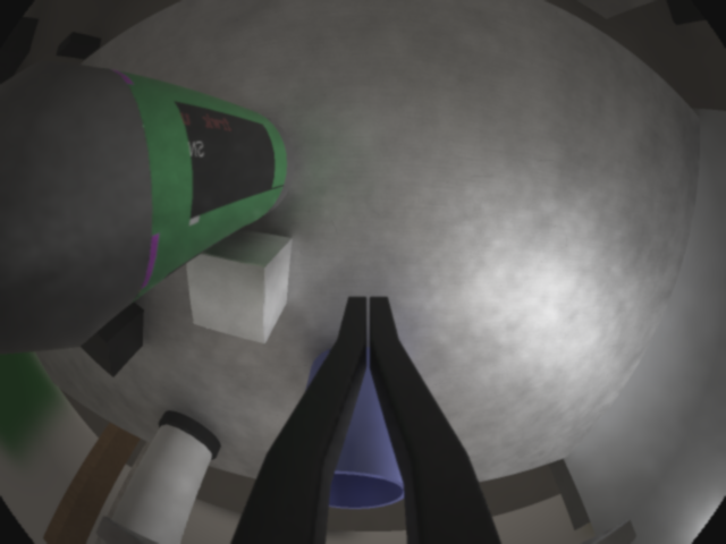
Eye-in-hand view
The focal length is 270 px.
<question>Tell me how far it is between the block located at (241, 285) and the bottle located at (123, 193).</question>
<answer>8.9cm.</answer>
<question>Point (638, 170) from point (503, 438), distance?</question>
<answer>31.1cm.</answer>
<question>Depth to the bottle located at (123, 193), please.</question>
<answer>3.0cm.</answer>
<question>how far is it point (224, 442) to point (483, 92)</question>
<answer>42.9cm.</answer>
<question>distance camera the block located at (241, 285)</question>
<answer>11.5cm.</answer>
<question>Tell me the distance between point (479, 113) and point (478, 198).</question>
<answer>5.0cm.</answer>
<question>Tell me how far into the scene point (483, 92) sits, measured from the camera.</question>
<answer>11.5cm.</answer>
